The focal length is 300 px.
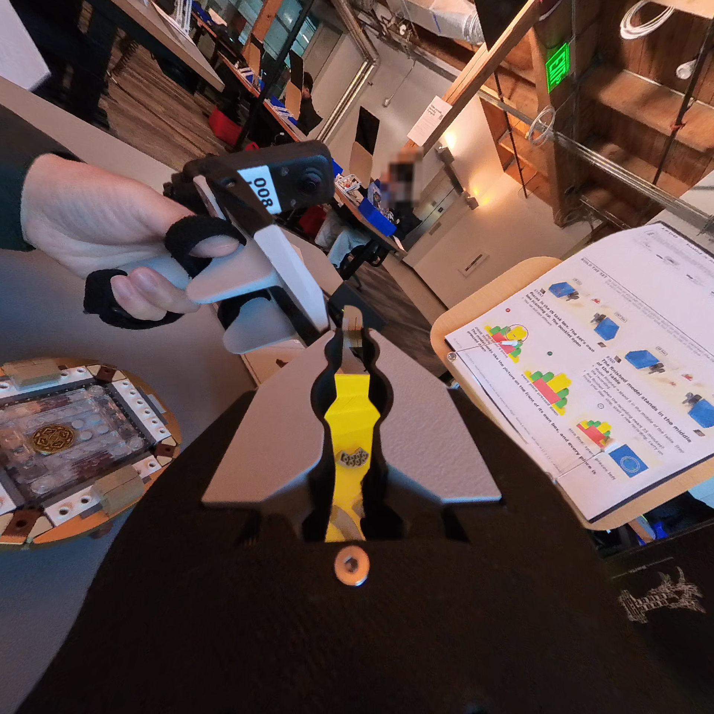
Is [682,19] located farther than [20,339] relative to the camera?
Yes

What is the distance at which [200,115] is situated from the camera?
12.769ft

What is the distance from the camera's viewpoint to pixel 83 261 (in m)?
0.19

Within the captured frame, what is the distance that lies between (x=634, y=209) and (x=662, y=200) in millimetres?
2131

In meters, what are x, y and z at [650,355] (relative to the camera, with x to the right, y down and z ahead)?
(0.368, -0.002, 0.376)

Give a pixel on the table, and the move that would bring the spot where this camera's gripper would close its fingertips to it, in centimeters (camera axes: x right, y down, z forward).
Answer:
(216, 370), offset (-14.4, 2.8, 15.7)

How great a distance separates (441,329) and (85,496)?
447 mm

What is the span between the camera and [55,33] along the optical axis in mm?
1112

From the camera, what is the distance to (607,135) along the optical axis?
418.7 cm

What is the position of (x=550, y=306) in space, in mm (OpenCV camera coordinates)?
(283, -74, 437)

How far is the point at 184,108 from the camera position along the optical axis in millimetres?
3601

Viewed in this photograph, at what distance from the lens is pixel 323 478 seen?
0.235 ft

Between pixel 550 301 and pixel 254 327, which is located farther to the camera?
pixel 550 301

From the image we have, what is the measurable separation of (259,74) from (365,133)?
2533mm

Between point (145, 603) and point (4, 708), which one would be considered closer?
point (145, 603)

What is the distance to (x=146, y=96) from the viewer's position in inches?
116.93

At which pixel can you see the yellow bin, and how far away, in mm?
(349,402), 316 mm

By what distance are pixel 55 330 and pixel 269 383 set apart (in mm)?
242

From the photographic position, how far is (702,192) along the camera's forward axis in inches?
129.35
